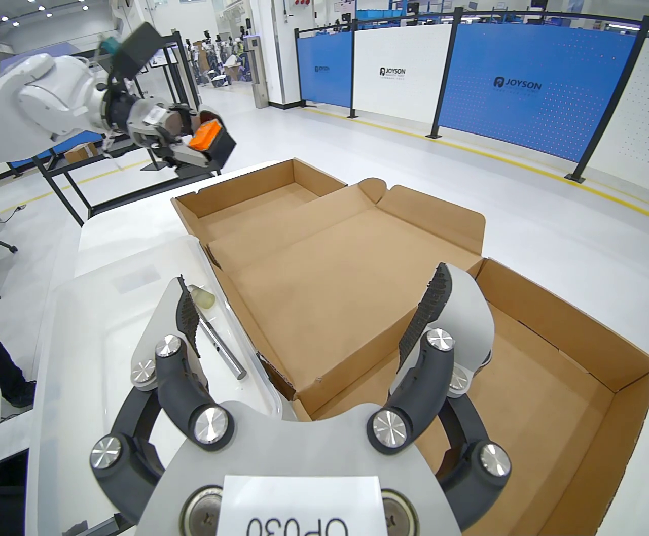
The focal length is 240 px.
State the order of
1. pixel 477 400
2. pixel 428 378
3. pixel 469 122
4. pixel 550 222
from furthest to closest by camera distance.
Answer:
pixel 469 122 > pixel 550 222 > pixel 477 400 > pixel 428 378

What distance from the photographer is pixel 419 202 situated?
40.1 cm

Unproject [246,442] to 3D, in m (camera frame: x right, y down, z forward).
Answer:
(-0.015, 0.042, 0.057)

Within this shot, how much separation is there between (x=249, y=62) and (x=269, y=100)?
66.7cm

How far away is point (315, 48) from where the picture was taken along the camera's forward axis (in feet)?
11.94

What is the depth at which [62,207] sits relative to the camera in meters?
2.38

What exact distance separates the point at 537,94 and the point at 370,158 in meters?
1.56

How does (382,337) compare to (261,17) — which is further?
(261,17)

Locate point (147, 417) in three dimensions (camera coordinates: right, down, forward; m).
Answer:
(-0.050, 0.048, 0.075)

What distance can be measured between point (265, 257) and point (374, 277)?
168 millimetres

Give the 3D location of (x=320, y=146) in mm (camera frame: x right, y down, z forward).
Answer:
(123, -1356, 2856)

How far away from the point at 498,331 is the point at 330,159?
2548mm

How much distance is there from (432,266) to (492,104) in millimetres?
2981

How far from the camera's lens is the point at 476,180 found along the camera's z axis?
2.00m

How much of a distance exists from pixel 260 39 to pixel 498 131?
4.11 metres

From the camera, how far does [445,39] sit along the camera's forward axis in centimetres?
229.7

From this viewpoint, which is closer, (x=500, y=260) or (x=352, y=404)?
(x=352, y=404)

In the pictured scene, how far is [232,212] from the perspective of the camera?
0.59 metres

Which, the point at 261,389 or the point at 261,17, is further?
the point at 261,17

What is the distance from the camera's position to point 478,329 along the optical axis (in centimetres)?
8.2

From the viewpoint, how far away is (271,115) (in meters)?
4.13

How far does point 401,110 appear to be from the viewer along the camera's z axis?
3.04 metres

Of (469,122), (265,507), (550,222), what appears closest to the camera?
(265,507)
